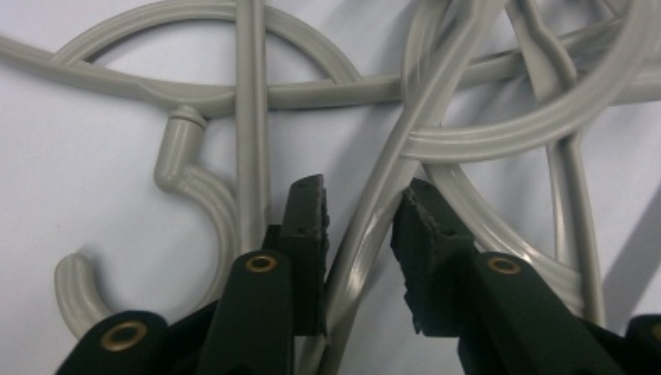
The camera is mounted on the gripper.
Give the 3D distance separating pixel (32, 277) and pixel (235, 132). I need it in cm. The Euclidean distance from pixel (32, 277) to pixel (235, 132) measures 8.6 cm.
Roughly how far is pixel (506, 328) from pixel (387, 98) in the actual scene, in cm? The straight-line distance between pixel (506, 328) and pixel (387, 98) is 9.7 cm.
Quick one: depth of pixel (252, 70), in cm? From where the picture was taken, pixel (252, 70) is about 13.8 cm away.
Find the distance between pixel (32, 277) and the camera. I need it in cm. Pixel (32, 277) lies at roughly 12.5 cm from the camera.
